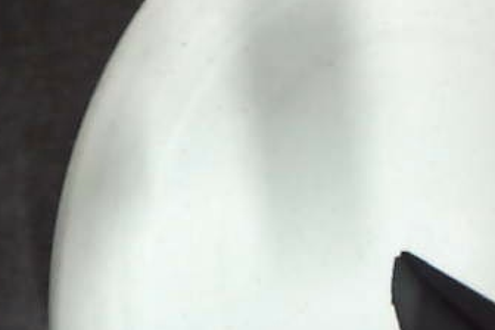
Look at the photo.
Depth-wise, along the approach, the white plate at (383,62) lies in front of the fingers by 6.3 centimetres.
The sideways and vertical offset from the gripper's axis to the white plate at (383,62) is 5.3 centimetres right and 2.3 centimetres up.
